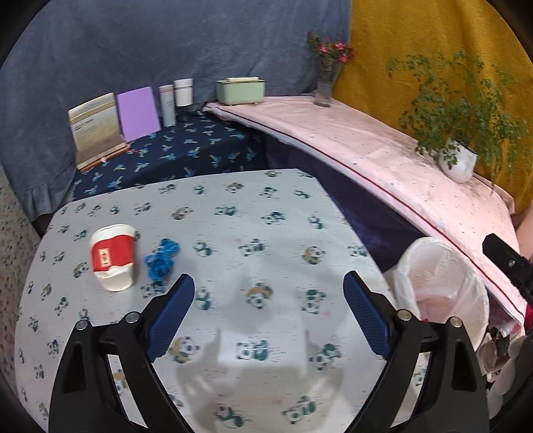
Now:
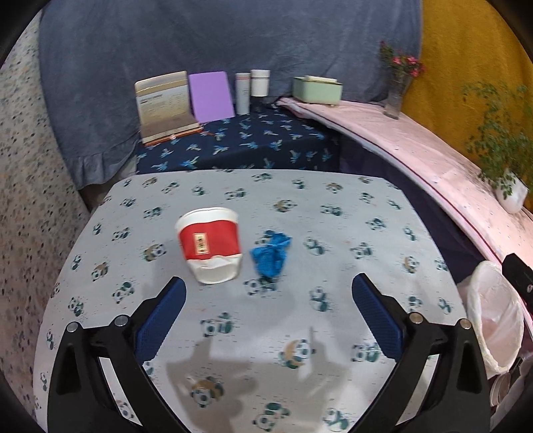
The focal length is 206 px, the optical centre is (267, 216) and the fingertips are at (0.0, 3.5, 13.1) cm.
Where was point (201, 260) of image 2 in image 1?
[104, 271]
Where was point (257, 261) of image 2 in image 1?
[149, 268]
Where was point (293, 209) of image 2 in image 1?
[188, 215]
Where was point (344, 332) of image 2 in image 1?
[227, 330]
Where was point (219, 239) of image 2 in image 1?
[117, 252]
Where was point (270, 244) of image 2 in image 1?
[161, 251]
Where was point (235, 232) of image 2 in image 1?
[131, 244]
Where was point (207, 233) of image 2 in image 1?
[108, 248]
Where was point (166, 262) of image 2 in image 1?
[89, 276]
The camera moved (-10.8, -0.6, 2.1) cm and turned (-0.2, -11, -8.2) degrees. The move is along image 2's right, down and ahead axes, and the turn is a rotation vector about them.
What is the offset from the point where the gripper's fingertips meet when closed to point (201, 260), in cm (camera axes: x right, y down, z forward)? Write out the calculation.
In image 1: (104, 271)
Lens distortion: too large to triangulate
Depth ≈ 21.7 cm
Right of the camera ≈ -7.3 cm
Down from the camera ≈ 4.9 cm
From the fingertips = (right, down, depth) - fingertips = (-7.3, 4.9, 21.7) - (0.0, 3.5, 13.1) = (-7.3, 1.4, 8.6) cm
Would closing now pinch that exact spot? no
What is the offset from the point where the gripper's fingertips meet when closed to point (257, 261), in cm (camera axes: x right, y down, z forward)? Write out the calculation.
In image 1: (149, 268)
Lens distortion: too large to triangulate
Depth ≈ 24.8 cm
Right of the camera ≈ -1.2 cm
Down from the camera ≈ 5.6 cm
From the fingertips = (right, down, depth) - fingertips = (-1.2, 5.6, 24.8) - (0.0, 3.5, 13.1) = (-1.2, 2.1, 11.7) cm
Would closing now pinch that exact spot? no
